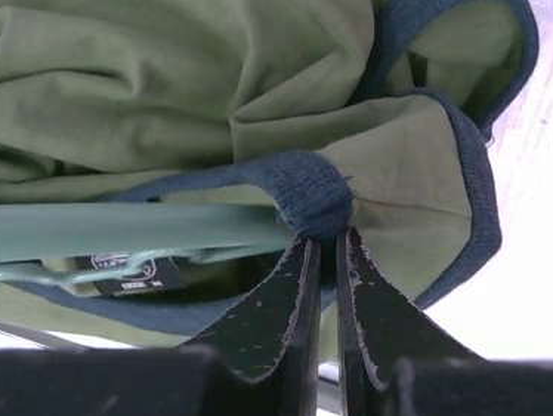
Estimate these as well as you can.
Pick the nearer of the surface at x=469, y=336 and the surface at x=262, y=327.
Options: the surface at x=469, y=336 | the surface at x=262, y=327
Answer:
the surface at x=262, y=327
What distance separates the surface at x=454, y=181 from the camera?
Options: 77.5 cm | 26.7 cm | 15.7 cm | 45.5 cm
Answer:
15.7 cm
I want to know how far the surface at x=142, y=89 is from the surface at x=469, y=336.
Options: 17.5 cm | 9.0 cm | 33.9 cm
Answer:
17.5 cm
